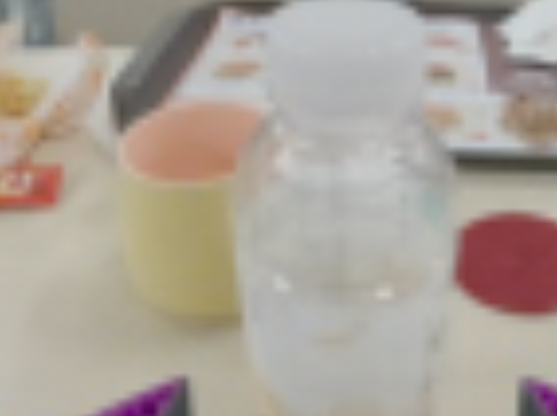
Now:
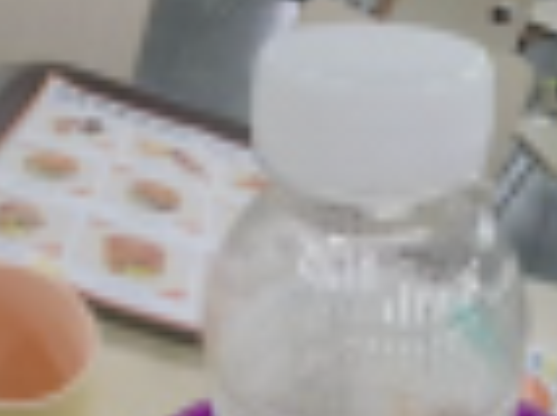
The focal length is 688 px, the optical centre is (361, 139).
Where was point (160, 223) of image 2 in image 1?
hidden
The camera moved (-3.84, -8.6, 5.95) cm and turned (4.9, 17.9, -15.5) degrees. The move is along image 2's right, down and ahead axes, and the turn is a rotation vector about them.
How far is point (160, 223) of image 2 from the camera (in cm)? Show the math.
In image 1: hidden, so can't triangulate
Depth ≈ 48.9 cm
